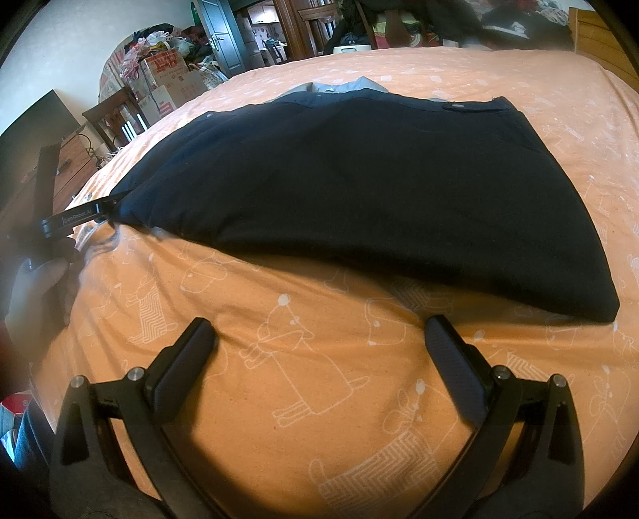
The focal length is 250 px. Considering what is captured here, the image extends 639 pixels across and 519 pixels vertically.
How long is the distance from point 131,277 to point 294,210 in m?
0.138

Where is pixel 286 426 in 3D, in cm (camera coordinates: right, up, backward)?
(-1.2, -6.3, -7.3)

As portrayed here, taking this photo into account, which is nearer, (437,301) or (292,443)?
(292,443)

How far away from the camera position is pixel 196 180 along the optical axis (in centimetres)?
17.0

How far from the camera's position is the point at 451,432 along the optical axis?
0.061 meters

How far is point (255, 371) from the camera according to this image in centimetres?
9.1

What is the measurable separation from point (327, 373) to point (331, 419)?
0.018 meters

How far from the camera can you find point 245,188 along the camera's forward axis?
0.150m

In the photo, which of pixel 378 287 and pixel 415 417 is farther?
pixel 378 287

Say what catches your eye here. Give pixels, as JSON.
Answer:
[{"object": "wooden chair", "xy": [116, 116]}]

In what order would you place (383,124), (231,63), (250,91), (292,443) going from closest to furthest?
(292,443) < (383,124) < (250,91) < (231,63)

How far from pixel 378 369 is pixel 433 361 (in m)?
0.023

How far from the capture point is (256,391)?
3.32 inches

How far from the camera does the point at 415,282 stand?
4.25 inches

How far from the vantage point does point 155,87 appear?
1.184 meters

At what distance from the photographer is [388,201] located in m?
0.123

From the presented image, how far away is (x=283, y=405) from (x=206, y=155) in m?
0.200

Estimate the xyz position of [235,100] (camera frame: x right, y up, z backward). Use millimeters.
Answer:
(-229, 423, -554)
